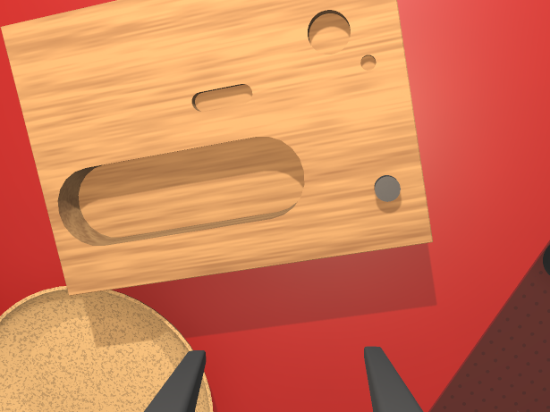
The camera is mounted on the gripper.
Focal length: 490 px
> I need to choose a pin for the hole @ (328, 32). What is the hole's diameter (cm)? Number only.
2.3
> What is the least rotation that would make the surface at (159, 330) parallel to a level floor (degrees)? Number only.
26
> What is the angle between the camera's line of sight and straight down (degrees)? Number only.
14
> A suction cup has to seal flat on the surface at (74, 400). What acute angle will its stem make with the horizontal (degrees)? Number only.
90
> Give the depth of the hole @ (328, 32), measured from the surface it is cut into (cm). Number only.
0.9
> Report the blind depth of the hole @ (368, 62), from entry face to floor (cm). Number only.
0.4
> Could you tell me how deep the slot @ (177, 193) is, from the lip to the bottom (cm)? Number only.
2.2
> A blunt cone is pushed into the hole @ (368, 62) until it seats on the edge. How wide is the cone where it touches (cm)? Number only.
0.8
